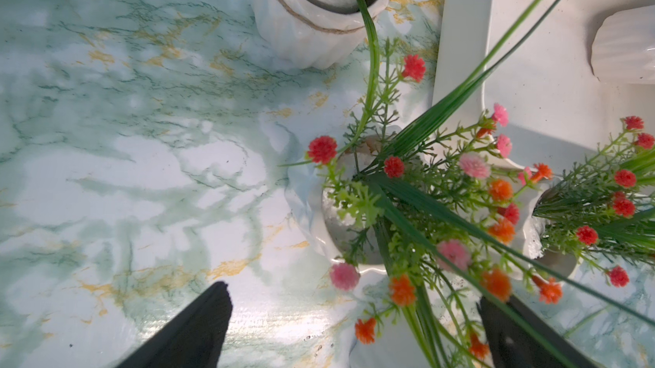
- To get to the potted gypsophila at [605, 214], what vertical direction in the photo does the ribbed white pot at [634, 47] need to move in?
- Down.
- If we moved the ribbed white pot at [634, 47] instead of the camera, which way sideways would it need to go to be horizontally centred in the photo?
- Left.
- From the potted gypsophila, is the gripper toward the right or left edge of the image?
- Left.
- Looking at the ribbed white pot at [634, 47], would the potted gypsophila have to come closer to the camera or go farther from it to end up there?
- Farther.
